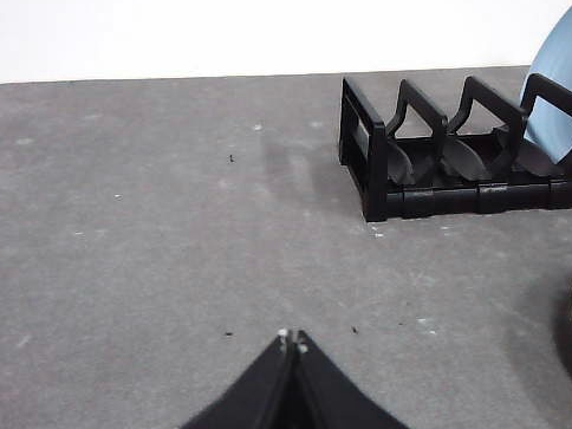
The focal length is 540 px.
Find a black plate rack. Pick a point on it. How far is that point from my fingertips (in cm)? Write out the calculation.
Where the fingertips would meet: pixel (296, 369), depth ≈ 12.3 cm
Black plate rack: pixel (444, 171), depth ≈ 45.8 cm
Forward = object depth - fingertip depth = 45.8 - 12.3 = 33.5 cm
Right of the fingertips ≈ 12.9 cm
Down from the fingertips ≈ -8.8 cm
Distance = sqrt(forward^2 + right^2 + down^2) = sqrt(33.5^2 + 12.9^2 + (-8.8)^2) = 37.0 cm
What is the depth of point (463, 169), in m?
0.446
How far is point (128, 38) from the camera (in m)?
0.716
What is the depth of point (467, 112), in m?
0.479
